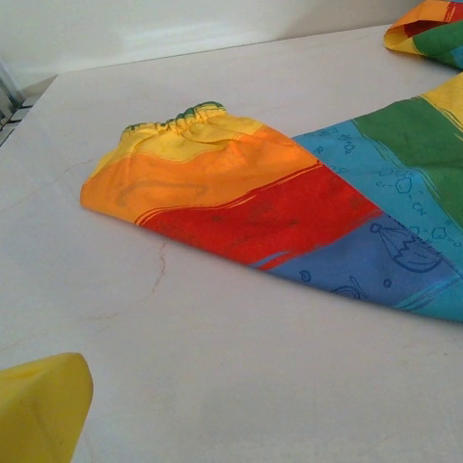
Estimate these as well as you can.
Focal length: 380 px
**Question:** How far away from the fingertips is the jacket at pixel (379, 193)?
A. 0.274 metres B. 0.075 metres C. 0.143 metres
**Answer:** C

